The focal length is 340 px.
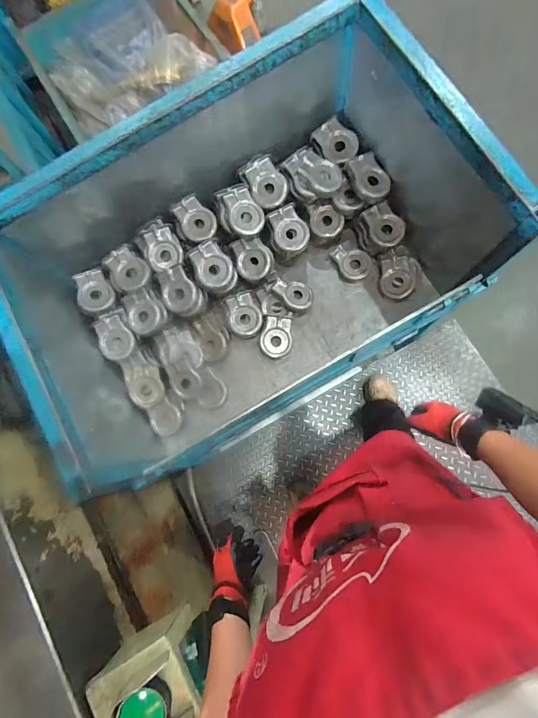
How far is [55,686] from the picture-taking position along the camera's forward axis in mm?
497

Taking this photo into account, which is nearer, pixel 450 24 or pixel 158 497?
pixel 158 497

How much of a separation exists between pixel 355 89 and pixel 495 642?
1.09 meters

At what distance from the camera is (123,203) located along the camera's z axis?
96.5 cm

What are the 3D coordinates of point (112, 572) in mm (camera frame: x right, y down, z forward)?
(-322, 441, 674)

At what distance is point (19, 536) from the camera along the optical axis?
0.55 m

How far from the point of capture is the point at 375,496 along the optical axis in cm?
39.7

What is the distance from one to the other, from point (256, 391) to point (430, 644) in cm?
82.3

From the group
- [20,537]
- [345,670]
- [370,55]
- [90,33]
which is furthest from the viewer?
[90,33]

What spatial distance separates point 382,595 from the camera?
8.08 inches

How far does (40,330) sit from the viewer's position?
0.73 metres

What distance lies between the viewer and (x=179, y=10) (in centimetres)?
158.3

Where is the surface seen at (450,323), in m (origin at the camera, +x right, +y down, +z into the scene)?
(0.678, -0.124, 1.293)

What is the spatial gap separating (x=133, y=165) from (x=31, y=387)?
62.1 centimetres

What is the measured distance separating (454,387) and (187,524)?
1066 mm

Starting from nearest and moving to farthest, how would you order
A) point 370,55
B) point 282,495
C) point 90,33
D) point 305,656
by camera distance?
point 305,656, point 370,55, point 282,495, point 90,33

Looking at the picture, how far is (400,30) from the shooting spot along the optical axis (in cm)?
69.6

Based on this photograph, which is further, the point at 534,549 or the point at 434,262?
the point at 434,262

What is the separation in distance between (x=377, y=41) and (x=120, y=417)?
99.3 centimetres

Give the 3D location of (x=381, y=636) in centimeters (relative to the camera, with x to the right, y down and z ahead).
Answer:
(6.4, 15.9, 18.5)

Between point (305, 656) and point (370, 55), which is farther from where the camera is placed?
point (370, 55)

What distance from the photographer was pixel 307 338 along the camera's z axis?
994mm

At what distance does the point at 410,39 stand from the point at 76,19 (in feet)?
5.63
